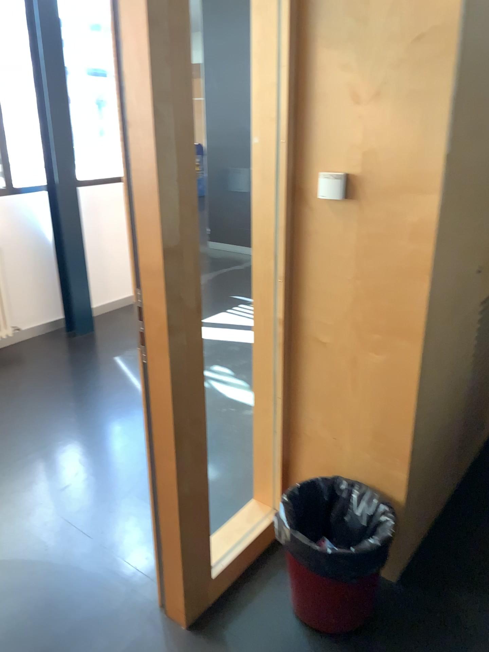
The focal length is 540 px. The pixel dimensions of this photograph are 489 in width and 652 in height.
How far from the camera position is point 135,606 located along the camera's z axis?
1852mm

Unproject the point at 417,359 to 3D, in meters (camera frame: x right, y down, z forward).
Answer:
(0.54, 0.13, 1.69)

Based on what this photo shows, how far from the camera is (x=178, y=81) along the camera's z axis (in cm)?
127

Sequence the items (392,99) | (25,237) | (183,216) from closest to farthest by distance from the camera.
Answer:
(183,216)
(392,99)
(25,237)

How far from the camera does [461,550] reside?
2.08 m

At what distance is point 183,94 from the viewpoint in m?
1.29

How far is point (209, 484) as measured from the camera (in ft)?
7.35

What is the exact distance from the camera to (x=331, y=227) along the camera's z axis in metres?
1.71

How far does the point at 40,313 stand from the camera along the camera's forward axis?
4184 millimetres

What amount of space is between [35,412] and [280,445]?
5.43ft

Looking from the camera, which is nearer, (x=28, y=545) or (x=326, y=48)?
(x=326, y=48)

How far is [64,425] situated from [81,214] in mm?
1998

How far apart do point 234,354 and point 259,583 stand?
82cm

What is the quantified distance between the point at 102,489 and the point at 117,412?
675mm

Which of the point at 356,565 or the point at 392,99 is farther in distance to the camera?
the point at 356,565

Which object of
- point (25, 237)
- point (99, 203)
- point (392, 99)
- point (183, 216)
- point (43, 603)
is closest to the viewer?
point (183, 216)

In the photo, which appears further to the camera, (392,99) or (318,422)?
(318,422)

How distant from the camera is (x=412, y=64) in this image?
142 centimetres

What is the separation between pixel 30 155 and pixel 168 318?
2913 mm

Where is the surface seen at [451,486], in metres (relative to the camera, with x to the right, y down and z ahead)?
(0.91, 0.74, 2.38)

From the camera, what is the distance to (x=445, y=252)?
1.72m

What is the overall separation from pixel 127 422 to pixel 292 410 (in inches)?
50.4

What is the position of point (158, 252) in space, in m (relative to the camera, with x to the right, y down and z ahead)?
(-0.23, -0.18, 1.43)
